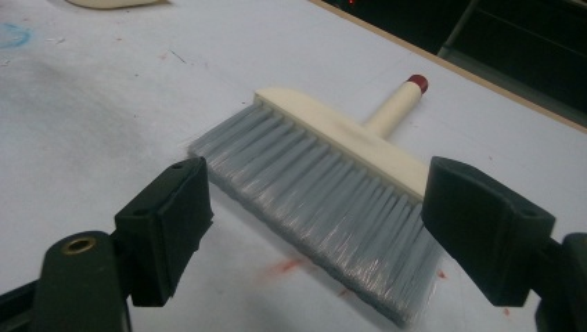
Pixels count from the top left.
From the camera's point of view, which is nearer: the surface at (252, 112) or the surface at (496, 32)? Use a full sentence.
The surface at (252, 112) and the surface at (496, 32) differ in depth, and the closer of them is the surface at (252, 112).
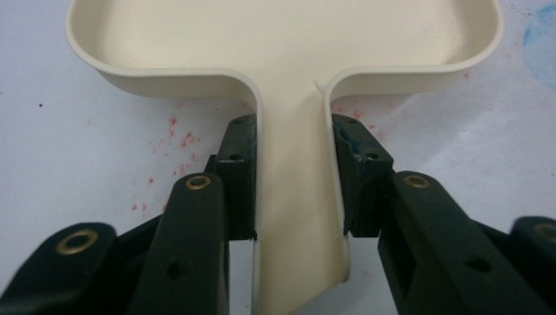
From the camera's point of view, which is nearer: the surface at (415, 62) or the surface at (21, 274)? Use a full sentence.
The surface at (415, 62) and the surface at (21, 274) differ in depth, and the closer of them is the surface at (21, 274).
